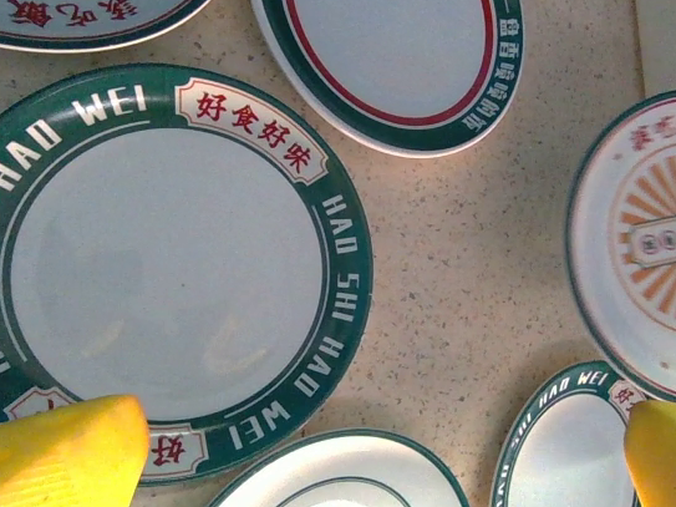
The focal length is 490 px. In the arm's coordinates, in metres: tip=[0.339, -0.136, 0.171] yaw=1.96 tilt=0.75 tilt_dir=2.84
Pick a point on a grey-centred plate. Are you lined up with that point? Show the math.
Grey-centred plate: at (341, 497)
Where the gripper would land if lowered straight down: (215, 343)
Offset right in the picture ≈ 0.069 m
Offset up in the picture ≈ -0.085 m
Picture right, in the arm's axes = (cos(yaw), sin(yaw)) = (cos(1.96), sin(1.96)) = (-0.379, 0.925)
Picture up, in the arm's axes = (-sin(yaw), cos(yaw)) = (-0.925, -0.379)
Move = offset right * picture right + offset up * picture up = 0.069 * (-0.379, 0.925) + (-0.085) * (-0.925, -0.379) = (0.052, 0.096) m
Target = tip + move = (0.339, -0.136) + (0.052, 0.096) = (0.391, -0.040) m
Length of the move = sqrt(0.052^2 + 0.096^2) = 0.109 m
Lined up (within 0.02 m)? 0.109 >= 0.02, so no
